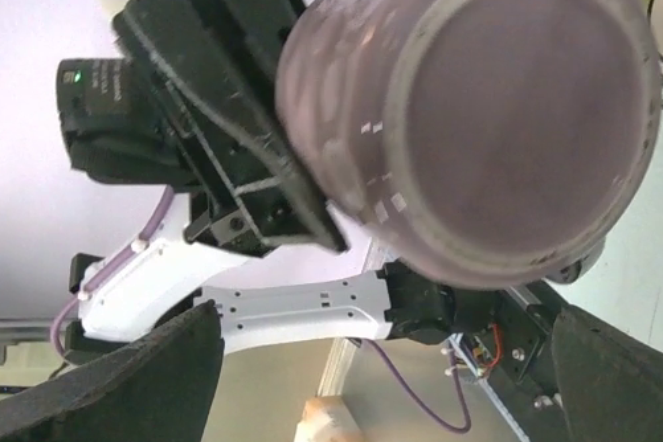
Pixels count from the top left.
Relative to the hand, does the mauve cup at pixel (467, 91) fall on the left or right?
right
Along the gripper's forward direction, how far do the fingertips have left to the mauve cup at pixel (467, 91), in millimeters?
19
